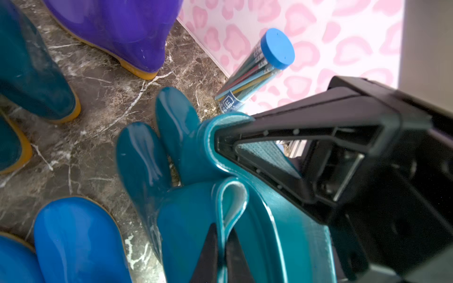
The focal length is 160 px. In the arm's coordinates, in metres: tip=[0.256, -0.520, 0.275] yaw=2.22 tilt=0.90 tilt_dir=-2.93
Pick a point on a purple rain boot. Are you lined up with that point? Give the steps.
Purple rain boot: at (126, 27)
Where the gripper would land, going straight down: (159, 207)
Error right in the picture ≈ -0.097 m
Error up in the picture ≈ 0.262 m
Picture right, in the arm's axes = (cos(yaw), sin(yaw)) = (cos(2.22), sin(2.22)) = (-0.605, 0.797)
Picture up, in the arm's axes = (-sin(yaw), cos(yaw)) = (-0.797, -0.605)
Move = error right * picture right + error up * picture up = -0.097 * (-0.605, 0.797) + 0.262 * (-0.797, -0.605) = (-0.150, -0.236) m
Goal = tip + move = (0.256, -0.520) + (-0.150, -0.236) = (0.106, -0.756) m
Length of the move = sqrt((-0.150)^2 + (-0.236)^2) = 0.280 m
Lined up (within 0.02 m)? 0.280 >= 0.02, so no
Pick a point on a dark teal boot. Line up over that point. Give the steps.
Dark teal boot: at (33, 84)
Where the gripper would land, going straight down: (159, 207)
Error right in the picture ≈ -0.170 m
Error up in the picture ≈ 0.135 m
Picture right, in the arm's axes = (cos(yaw), sin(yaw)) = (cos(2.22), sin(2.22)) = (-0.605, 0.797)
Picture up, in the arm's axes = (-sin(yaw), cos(yaw)) = (-0.797, -0.605)
Move = error right * picture right + error up * picture up = -0.170 * (-0.605, 0.797) + 0.135 * (-0.797, -0.605) = (-0.005, -0.217) m
Goal = tip + move = (0.256, -0.520) + (-0.005, -0.217) = (0.251, -0.737) m
Length of the move = sqrt((-0.005)^2 + (-0.217)^2) = 0.217 m
Lined up before moving (within 0.02 m)? 0.217 >= 0.02, so no
